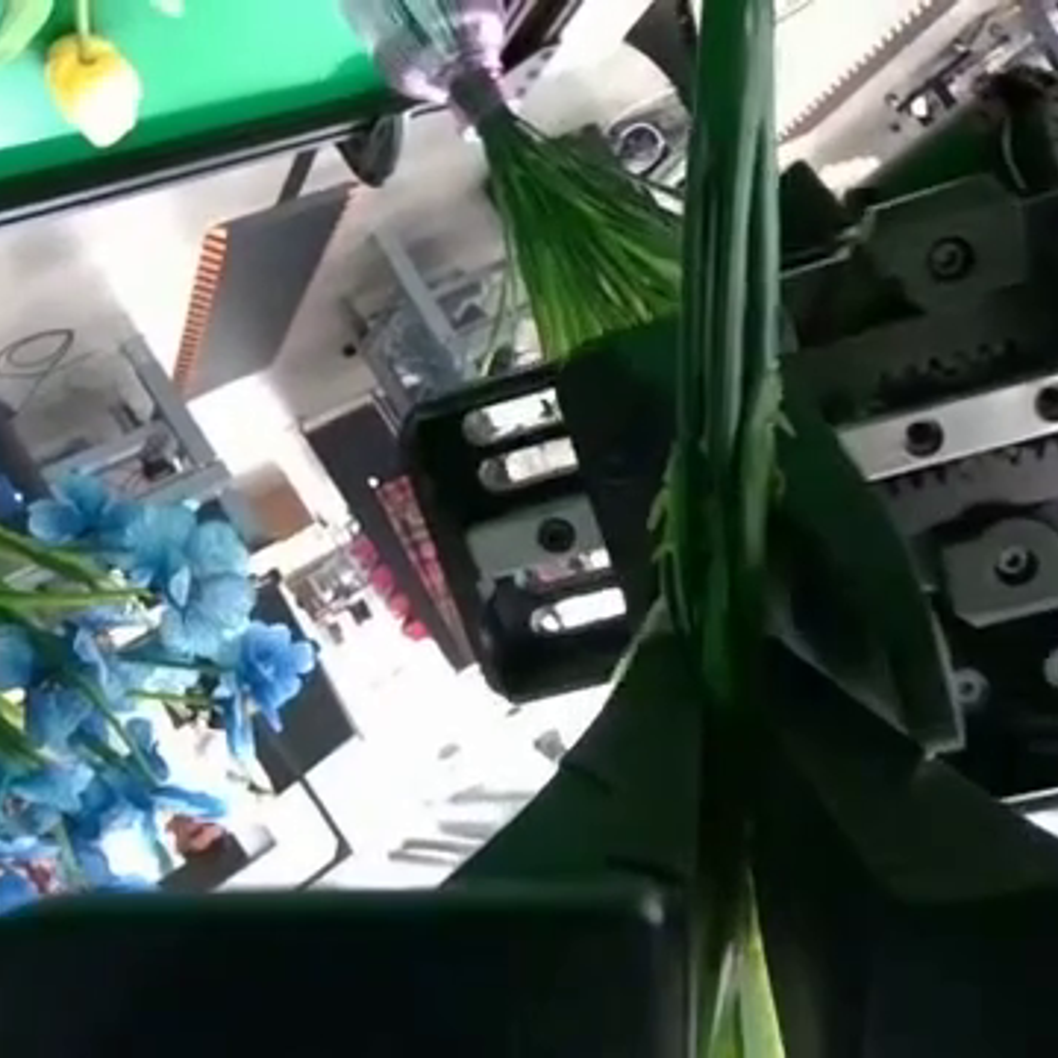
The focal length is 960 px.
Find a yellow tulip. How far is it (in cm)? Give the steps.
Location: (95, 89)
Opposite edges: (63, 116), (121, 57)
Size in pixels = √((121 − 63)² + (116 − 57)²) = 83 px
Physical size ≈ 3.6 cm
Distance from the camera = focal length × physical size / size in pixels = 960 × 3.6 / 83 = 41.6 cm
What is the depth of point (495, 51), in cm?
41.1
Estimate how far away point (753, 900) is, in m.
0.089
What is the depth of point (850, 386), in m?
0.158
